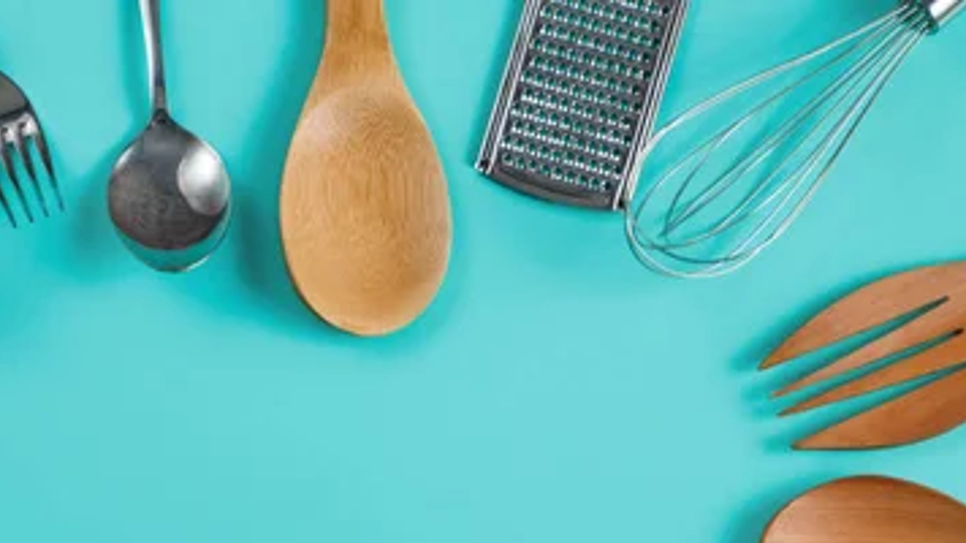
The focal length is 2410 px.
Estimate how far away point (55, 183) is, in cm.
83.1
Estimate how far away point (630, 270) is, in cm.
83.6
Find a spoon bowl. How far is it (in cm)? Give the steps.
Position in the image: (169, 196)
Opposite edges: (158, 112), (180, 270)
Size in pixels = √((180 - 158)² + (270 - 112)²) = 160 px
True size ≈ 5.4 cm
Depth = focal length · true size / size in pixels = 2410 · 5.4 / 160 = 81.3 cm
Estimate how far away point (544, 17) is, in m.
0.832
